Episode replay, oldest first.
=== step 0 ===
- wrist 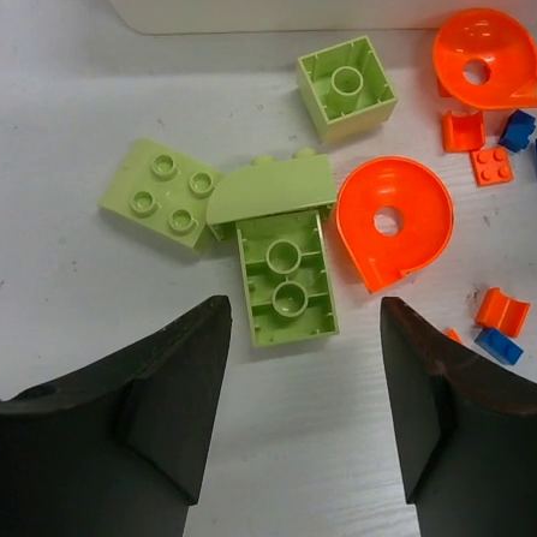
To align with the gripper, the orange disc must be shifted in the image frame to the left.
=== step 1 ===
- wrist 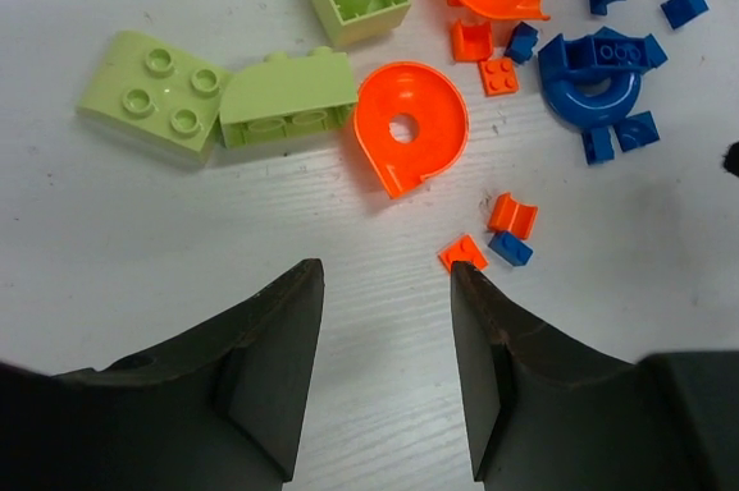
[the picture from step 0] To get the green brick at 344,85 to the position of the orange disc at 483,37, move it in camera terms 2.4 inches to the right, 1.0 inches up and 0.4 inches forward.
